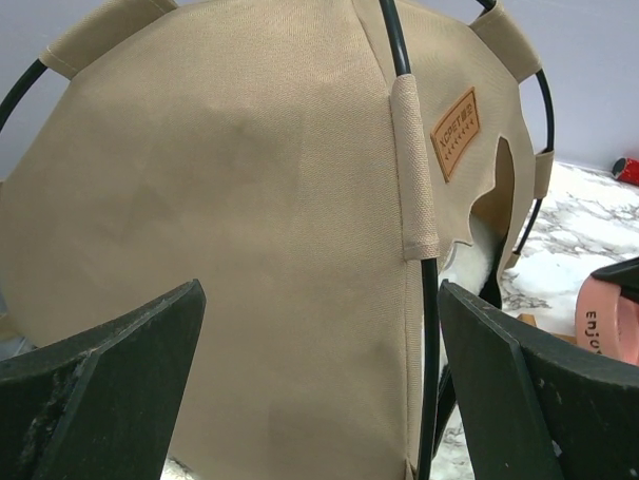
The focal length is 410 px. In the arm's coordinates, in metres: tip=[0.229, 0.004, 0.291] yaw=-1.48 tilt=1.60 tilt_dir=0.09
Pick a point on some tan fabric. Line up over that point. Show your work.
Tan fabric: pixel (496, 27)
Where the gripper would land: (294, 397)
Gap right in the image ≈ 0.105 m
Gap up in the image ≈ 0.191 m
Image right, in the arm's axes = (cos(yaw), sin(yaw)) = (cos(-1.48), sin(-1.48)) = (0.091, -0.996)
Image up, in the arm's axes = (-sin(yaw), cos(yaw)) = (0.996, 0.091)
Move = gap right * image right + gap up * image up = 0.105 * (0.091, -0.996) + 0.191 * (0.996, 0.091) = (0.200, -0.087) m
Target = tip + move = (0.229, 0.004) + (0.200, -0.087) = (0.429, -0.083) m
Distance to move = sqrt(0.200^2 + (-0.087)^2) = 0.218 m
Lined up before moving (within 0.02 m)? 0.218 >= 0.02, so no
